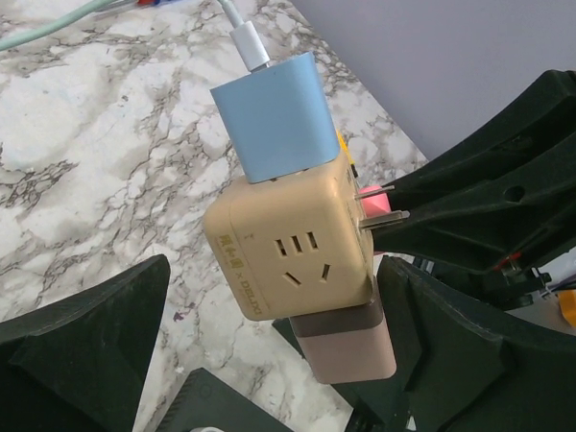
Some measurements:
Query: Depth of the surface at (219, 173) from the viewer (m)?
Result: approximately 0.443 meters
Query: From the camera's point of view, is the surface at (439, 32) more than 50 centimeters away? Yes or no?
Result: yes
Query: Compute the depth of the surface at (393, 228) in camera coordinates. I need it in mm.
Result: approximately 205 millimeters
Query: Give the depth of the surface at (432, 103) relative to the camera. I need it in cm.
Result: approximately 72.4 centimeters
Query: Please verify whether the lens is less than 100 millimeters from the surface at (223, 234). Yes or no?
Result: no
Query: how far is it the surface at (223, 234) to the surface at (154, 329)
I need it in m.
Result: approximately 0.042 meters
